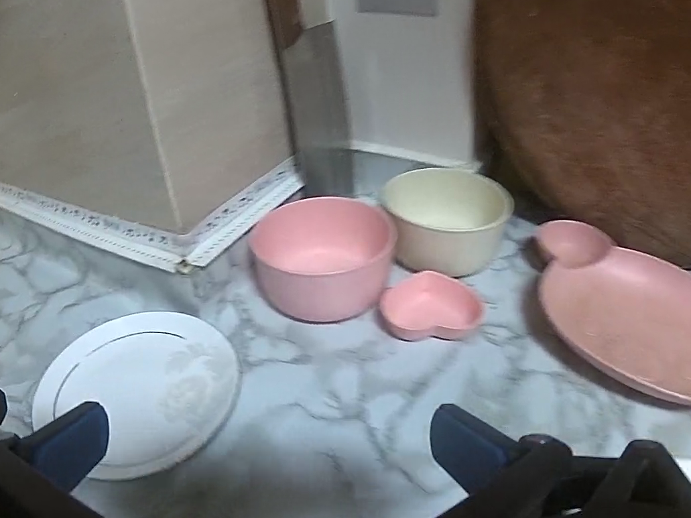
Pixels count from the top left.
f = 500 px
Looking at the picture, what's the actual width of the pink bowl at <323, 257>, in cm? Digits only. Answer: 10.4
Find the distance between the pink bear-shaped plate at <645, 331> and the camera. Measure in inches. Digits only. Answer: 12.6
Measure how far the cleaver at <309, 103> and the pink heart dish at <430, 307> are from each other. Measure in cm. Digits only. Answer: 20.7
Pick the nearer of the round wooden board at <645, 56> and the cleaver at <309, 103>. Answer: round wooden board
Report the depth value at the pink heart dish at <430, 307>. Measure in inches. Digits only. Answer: 15.1
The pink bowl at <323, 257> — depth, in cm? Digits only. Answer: 43.9
